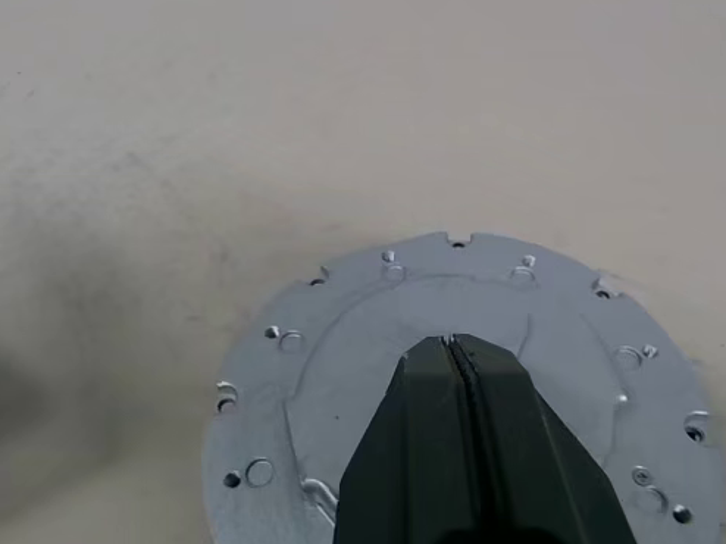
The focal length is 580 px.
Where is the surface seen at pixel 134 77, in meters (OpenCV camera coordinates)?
(-0.094, -0.080, 0.242)

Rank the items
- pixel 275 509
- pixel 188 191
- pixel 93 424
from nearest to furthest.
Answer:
pixel 275 509 < pixel 93 424 < pixel 188 191

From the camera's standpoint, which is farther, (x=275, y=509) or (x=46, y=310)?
(x=46, y=310)

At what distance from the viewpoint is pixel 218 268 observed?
17.4cm

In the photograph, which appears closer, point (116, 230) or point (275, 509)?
point (275, 509)

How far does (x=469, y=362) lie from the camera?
3.43 inches

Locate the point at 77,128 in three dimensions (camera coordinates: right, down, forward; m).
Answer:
(-0.109, -0.055, 0.224)

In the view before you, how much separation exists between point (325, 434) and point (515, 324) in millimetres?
43

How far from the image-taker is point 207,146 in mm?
211

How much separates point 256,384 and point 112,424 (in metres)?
0.055

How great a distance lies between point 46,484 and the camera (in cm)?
13.1

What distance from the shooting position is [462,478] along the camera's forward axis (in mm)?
60

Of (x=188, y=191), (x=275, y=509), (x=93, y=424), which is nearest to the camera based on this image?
(x=275, y=509)

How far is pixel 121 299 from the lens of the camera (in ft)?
0.556

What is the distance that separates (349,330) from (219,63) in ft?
0.559

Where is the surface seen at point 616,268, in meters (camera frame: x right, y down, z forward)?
(0.070, -0.001, 0.157)

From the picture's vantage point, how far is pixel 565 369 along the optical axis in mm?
106

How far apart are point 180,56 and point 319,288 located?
0.171 meters

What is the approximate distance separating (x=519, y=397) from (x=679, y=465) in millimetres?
45

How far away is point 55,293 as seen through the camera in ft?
0.569

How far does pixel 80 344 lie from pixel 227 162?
0.259ft

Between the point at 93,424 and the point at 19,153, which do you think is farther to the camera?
the point at 19,153

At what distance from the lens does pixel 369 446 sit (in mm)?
73
